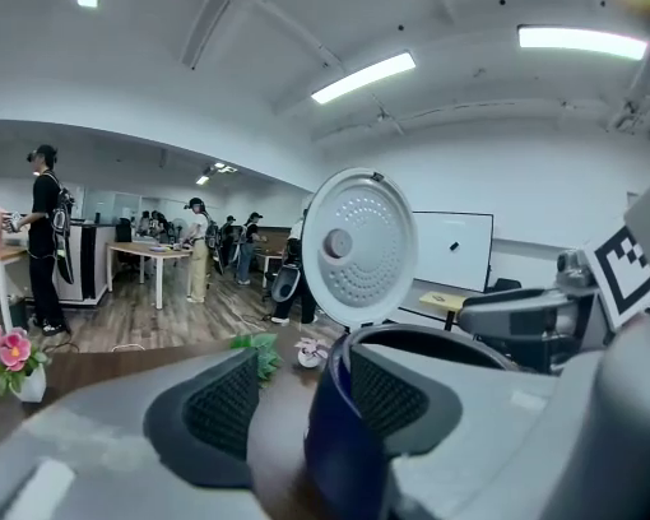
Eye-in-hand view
**Is the spot at pixel 286,77 or the spot at pixel 334,84 the nearer one?**
spot at pixel 334,84

**the depth at the spot at pixel 278,91 in metres? Number only.**
2.30

**Of the spot at pixel 149,361 and the spot at pixel 425,145, which sits deeper in the scene?**
spot at pixel 425,145

**Depth of the spot at pixel 423,149 from the viewer in metres? Number only.**
2.40

**How far is the spot at pixel 286,80 from me, looking through this camera in metres? Number only.**
2.09

**Tell me the distance between the spot at pixel 425,145 and the spot at pixel 423,149. (Unit: metres) Number only.**
0.06

